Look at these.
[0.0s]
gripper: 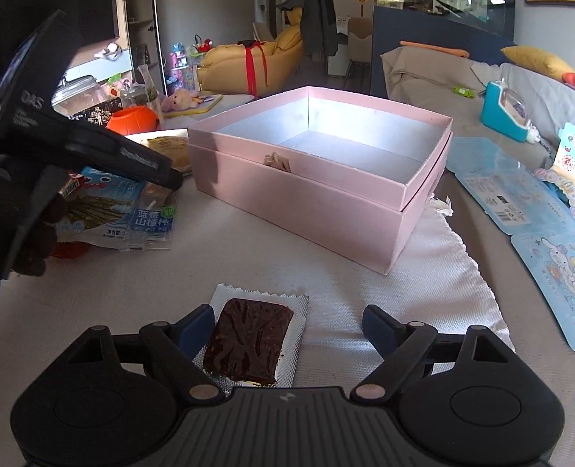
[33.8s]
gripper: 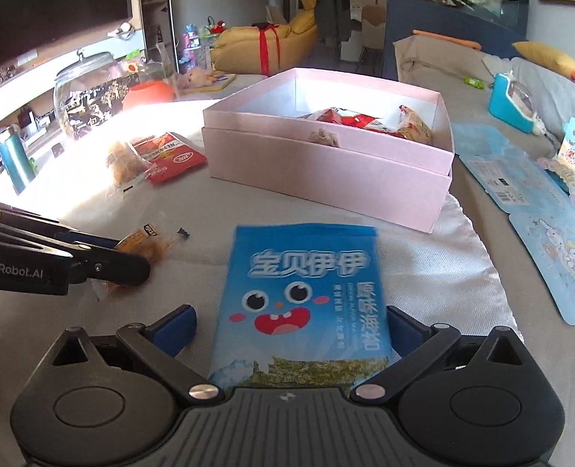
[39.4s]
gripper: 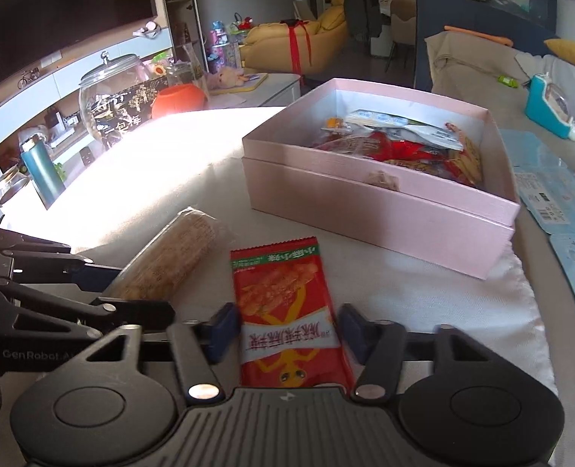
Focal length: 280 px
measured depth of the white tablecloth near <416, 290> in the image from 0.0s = 0.165 m
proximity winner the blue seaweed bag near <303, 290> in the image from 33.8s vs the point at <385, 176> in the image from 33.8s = The blue seaweed bag near <303, 290> in the image from 33.8s
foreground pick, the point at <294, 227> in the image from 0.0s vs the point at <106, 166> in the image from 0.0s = The point at <106, 166> in the image from 0.0s
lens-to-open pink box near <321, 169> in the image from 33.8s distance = 0.197 m
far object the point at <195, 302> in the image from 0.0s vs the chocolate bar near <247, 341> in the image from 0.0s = The point at <195, 302> in the image from 0.0s
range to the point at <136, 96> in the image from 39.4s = 0.634 m
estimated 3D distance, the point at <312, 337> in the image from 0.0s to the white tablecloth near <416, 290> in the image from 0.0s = 0.075 m
